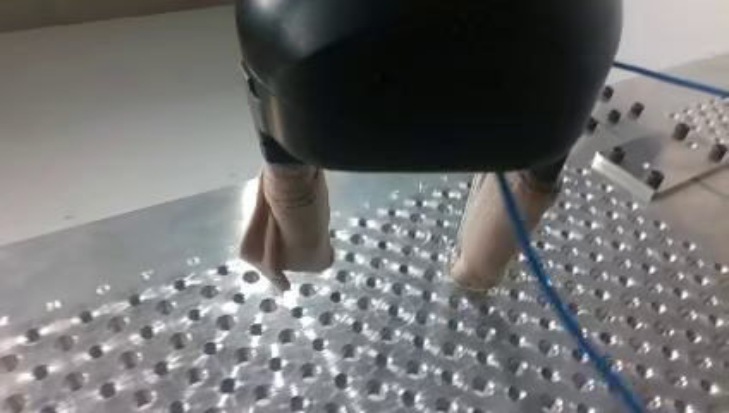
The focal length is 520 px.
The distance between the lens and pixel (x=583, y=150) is 37.2 centimeters.
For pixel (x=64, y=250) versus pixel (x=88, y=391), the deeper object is pixel (x=64, y=250).
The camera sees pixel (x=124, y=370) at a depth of 20.8 centimeters.
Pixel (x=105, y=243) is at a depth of 25.9 centimeters.
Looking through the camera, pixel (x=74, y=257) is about 25.1 centimeters away.
